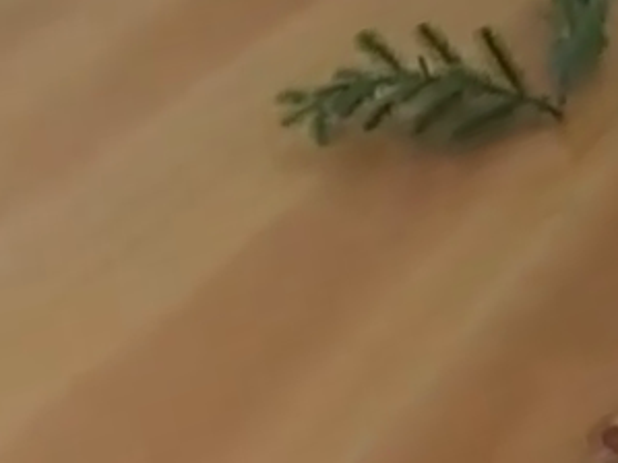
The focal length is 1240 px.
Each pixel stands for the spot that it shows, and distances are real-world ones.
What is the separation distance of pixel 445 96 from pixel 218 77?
4.73 inches

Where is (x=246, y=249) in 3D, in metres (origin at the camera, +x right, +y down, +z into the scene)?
(-0.026, 0.007, 0.518)

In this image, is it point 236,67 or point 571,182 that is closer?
point 571,182

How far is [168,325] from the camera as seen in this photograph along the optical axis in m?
0.496

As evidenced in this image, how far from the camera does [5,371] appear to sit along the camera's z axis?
1.609 ft

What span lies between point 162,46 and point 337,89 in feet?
0.392

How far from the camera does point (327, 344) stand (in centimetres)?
47.3

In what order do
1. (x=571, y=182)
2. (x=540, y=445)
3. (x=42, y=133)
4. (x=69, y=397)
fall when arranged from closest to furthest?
1. (x=540, y=445)
2. (x=69, y=397)
3. (x=571, y=182)
4. (x=42, y=133)

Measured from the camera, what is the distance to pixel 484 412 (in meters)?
0.443

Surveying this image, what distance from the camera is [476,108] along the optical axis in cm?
56.2

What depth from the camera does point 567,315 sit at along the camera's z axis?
0.470 meters

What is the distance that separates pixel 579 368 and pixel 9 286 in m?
0.235

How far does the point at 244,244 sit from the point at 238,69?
0.122m

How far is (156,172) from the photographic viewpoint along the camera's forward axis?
566 millimetres

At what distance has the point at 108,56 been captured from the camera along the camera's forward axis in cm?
62.7

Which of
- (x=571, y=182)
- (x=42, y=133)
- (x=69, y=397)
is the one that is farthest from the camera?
(x=42, y=133)

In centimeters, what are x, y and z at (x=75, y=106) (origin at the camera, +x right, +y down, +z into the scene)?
(-11.4, -6.1, 60.8)

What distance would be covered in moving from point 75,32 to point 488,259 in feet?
0.870

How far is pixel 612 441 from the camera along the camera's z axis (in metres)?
0.438

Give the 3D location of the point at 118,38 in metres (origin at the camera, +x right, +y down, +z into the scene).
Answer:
(-0.097, -0.099, 0.634)

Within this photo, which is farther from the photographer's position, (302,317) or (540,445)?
(302,317)

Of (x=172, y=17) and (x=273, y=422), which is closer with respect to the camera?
(x=273, y=422)

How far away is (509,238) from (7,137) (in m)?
0.248
